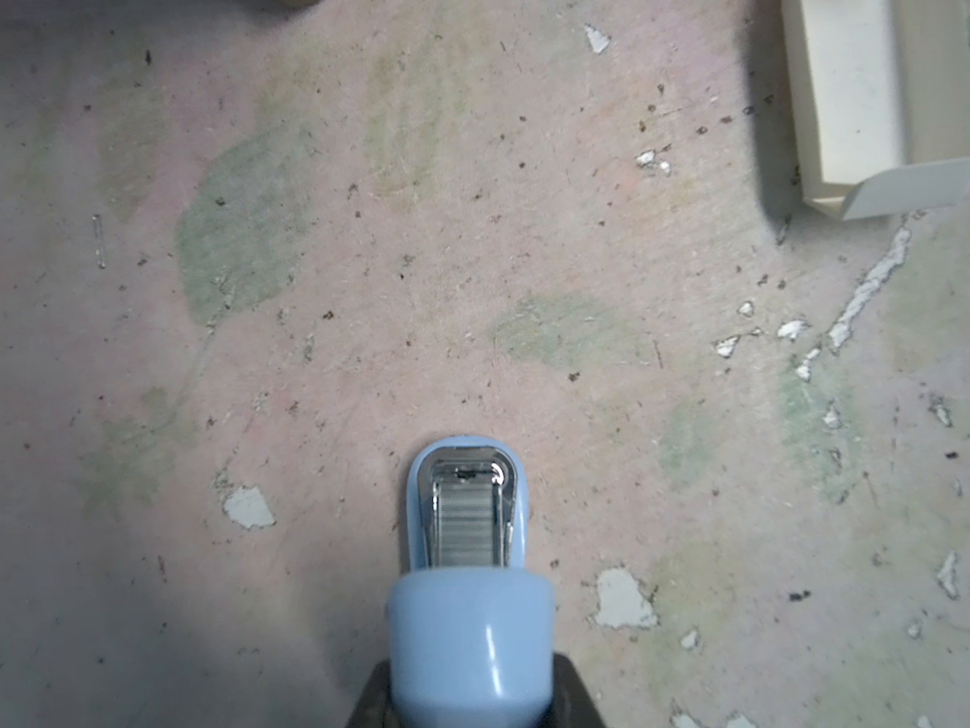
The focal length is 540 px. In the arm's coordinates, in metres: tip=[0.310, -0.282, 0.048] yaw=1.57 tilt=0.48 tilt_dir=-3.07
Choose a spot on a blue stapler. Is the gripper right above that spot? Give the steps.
Blue stapler: at (468, 624)
Where the gripper would land: (463, 680)
Error right in the picture ≈ 0.002 m
Error up in the picture ≈ 0.016 m
Picture right, in the arm's axes = (cos(yaw), sin(yaw)) = (cos(1.57), sin(1.57)) = (0.001, 1.000)
Picture up, in the arm's axes = (-sin(yaw), cos(yaw)) = (-1.000, 0.001)
Move = error right · picture right + error up · picture up = 0.002 · (0.001, 1.000) + 0.016 · (-1.000, 0.001) = (-0.016, 0.002) m
Target = tip + move = (0.310, -0.282) + (-0.016, 0.002) = (0.294, -0.280) m
Length of the move = √((-0.016)² + 0.002²) = 0.016 m
Lined up (within 0.02 m)? 0.016 < 0.02, so yes
